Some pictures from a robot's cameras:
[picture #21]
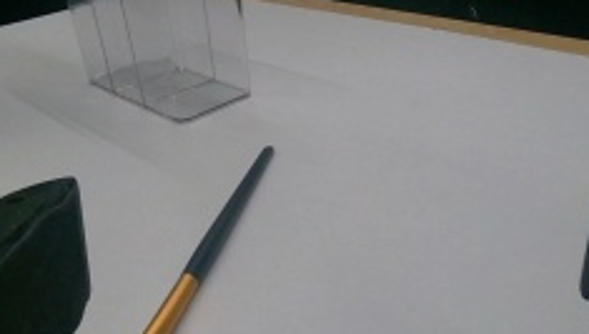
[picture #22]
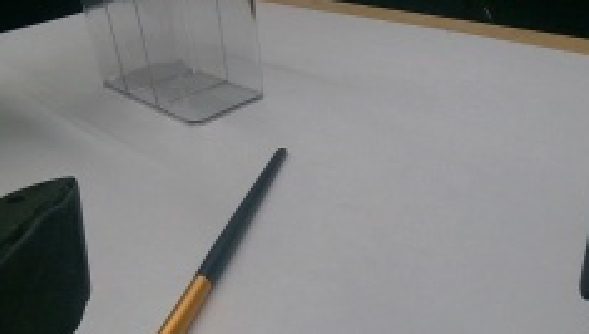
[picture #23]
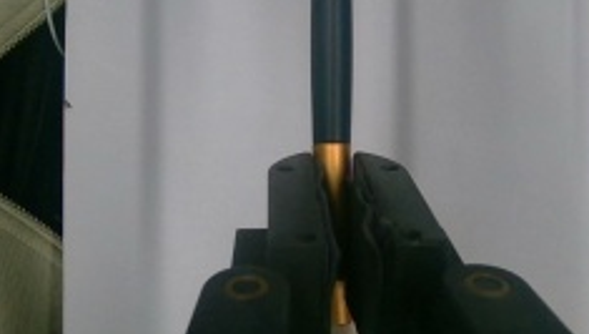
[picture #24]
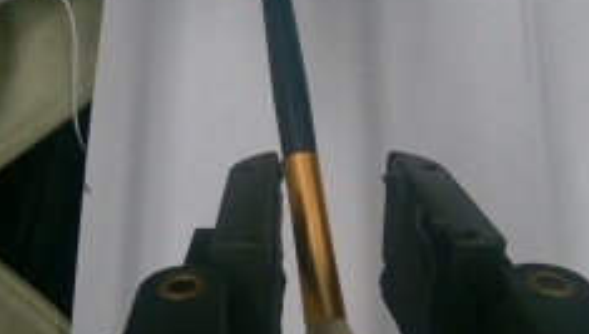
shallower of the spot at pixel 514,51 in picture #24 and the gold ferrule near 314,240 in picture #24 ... The gold ferrule near 314,240 in picture #24.
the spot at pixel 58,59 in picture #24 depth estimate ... 29.7 cm.
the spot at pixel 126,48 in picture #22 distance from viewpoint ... 35.4 cm.
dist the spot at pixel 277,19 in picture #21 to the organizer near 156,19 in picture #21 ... 24.3 cm.
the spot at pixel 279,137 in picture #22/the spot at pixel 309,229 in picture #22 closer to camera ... The spot at pixel 309,229 in picture #22.
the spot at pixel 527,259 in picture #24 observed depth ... 24.9 cm.
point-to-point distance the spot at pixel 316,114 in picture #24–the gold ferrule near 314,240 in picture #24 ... 16.8 cm.
